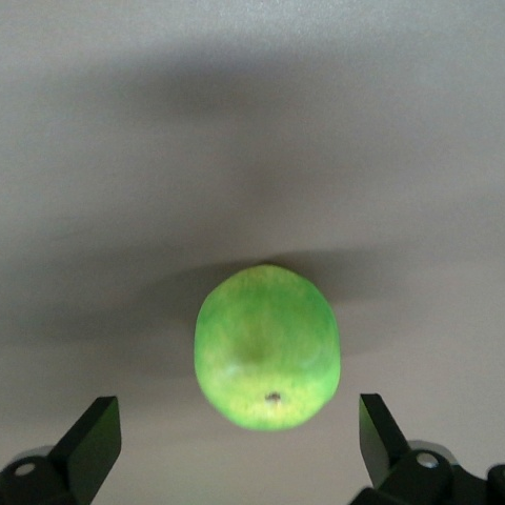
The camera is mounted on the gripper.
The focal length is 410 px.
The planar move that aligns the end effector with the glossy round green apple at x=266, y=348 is eleven millimetres to the right and thirteen millimetres up.
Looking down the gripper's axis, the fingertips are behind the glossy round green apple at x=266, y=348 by twenty-eight millimetres.
